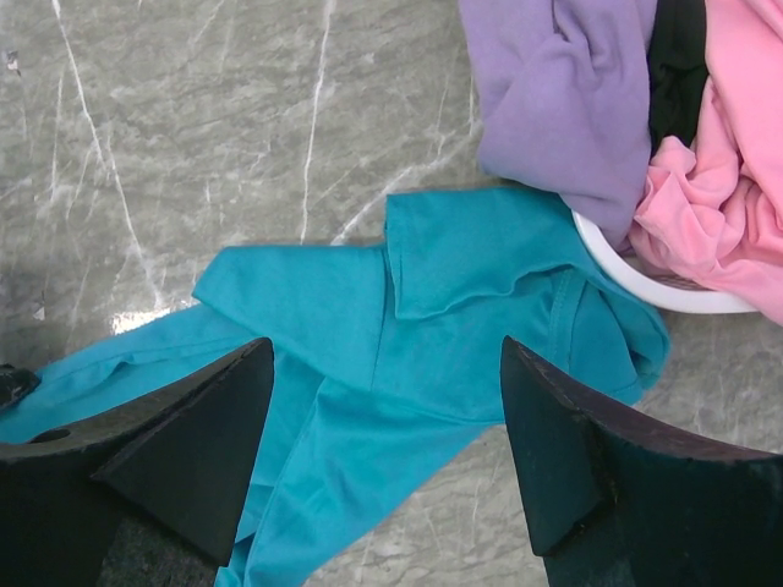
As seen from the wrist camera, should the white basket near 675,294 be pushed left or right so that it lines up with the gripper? left
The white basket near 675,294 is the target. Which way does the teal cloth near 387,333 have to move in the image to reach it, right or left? right
